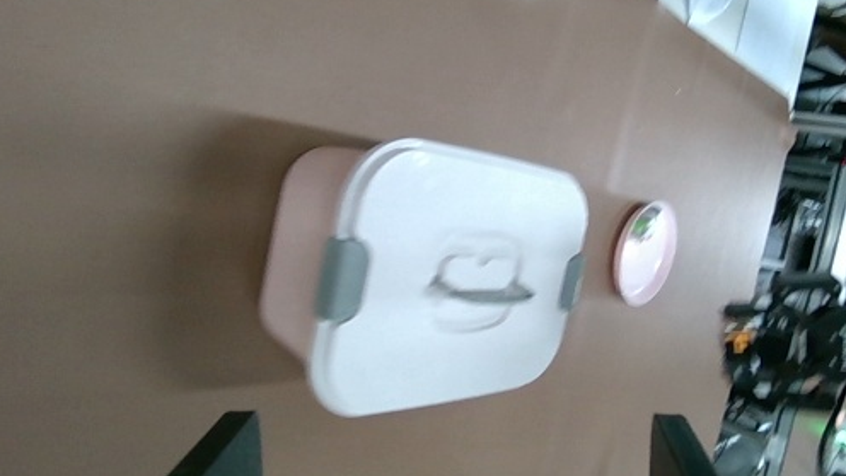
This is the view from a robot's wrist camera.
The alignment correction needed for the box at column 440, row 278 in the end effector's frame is 1.6 in left and 1.8 in down.
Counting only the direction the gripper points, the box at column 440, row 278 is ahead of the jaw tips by 16.6 in.
